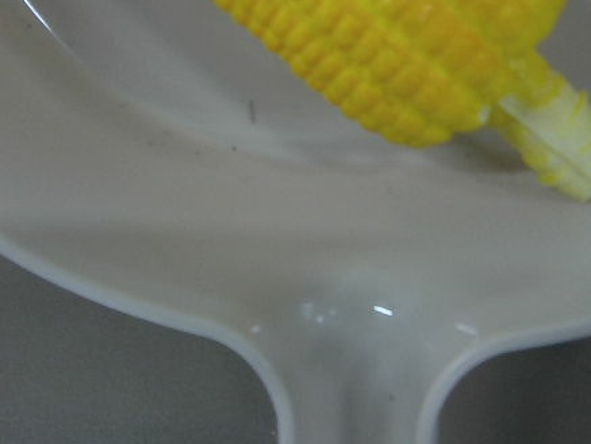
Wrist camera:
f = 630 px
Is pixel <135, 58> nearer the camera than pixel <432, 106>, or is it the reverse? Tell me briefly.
pixel <432, 106>
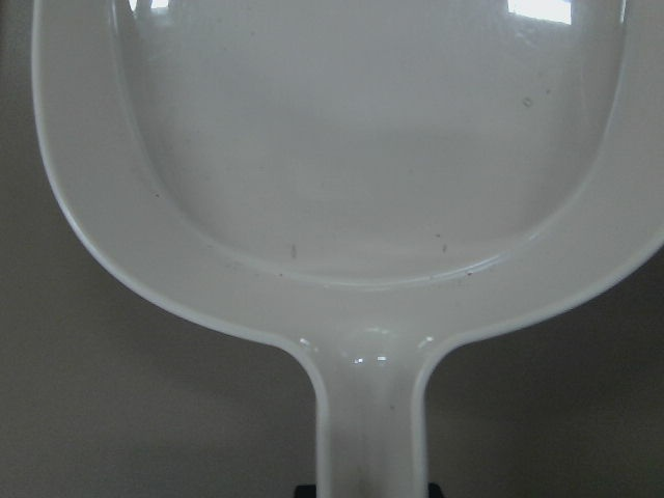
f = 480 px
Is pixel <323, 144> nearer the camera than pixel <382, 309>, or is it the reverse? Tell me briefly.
pixel <382, 309>
